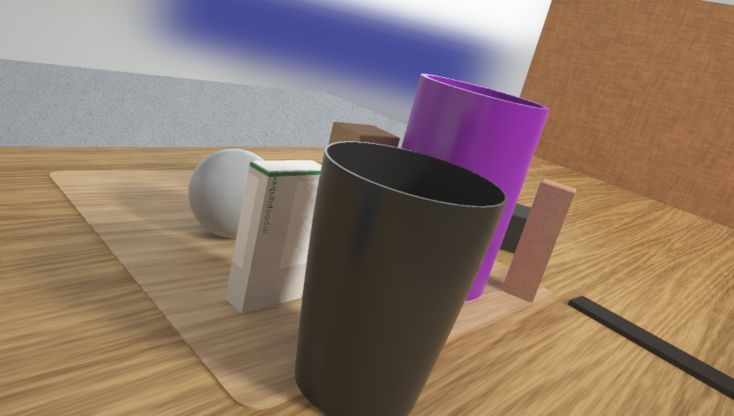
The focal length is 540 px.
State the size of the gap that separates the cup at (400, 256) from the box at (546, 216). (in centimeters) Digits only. 13.2
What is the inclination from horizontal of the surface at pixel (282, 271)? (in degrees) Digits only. 90
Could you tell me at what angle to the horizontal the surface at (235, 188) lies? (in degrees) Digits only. 64
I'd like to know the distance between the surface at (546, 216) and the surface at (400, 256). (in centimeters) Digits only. 20.1
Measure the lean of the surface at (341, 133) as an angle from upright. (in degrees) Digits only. 0
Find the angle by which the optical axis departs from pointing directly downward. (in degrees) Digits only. 72
